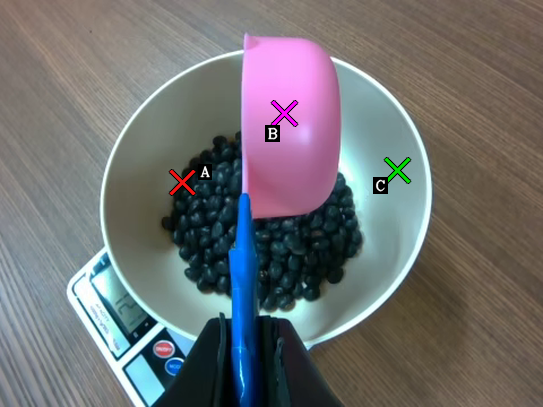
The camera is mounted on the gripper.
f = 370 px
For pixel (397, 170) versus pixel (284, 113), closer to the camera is pixel (284, 113).
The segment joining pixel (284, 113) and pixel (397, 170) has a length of 10.2 centimetres.
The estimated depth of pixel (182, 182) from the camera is 24.9 centimetres.
